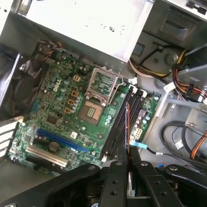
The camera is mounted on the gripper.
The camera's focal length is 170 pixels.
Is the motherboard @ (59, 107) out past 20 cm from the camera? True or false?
True.

